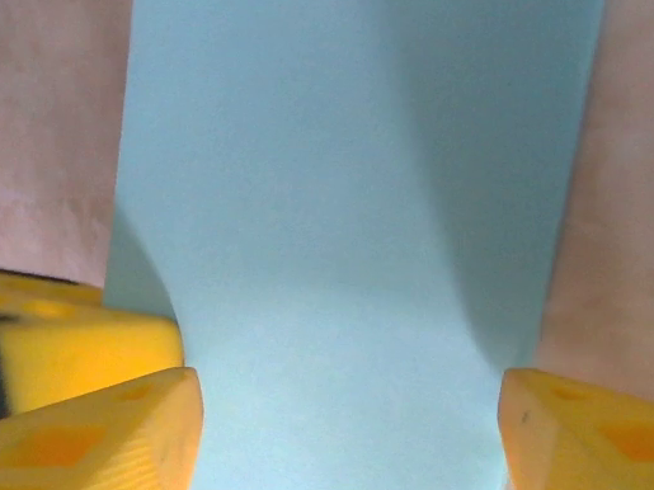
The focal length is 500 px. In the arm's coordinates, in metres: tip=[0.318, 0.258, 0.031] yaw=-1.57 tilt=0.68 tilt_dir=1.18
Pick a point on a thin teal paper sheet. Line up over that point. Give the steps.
Thin teal paper sheet: at (358, 66)
Spot straight below the gripper: (399, 357)
Gap right in the image ≈ -0.011 m
Gap up in the image ≈ 0.060 m
Image right, in the arm's axes = (cos(yaw), sin(yaw)) = (cos(-1.57), sin(-1.57)) = (0.001, -1.000)
Image up, in the arm's axes = (-sin(yaw), cos(yaw)) = (1.000, 0.001)
Move = gap right * image right + gap up * image up = -0.011 * (0.001, -1.000) + 0.060 * (1.000, 0.001) = (0.060, 0.011) m
Goal = tip + move = (0.318, 0.258) + (0.060, 0.011) = (0.378, 0.269) m
Distance to move = sqrt(0.060^2 + 0.011^2) = 0.061 m
Lined up before moving (within 0.02 m)? 0.061 >= 0.02, so no
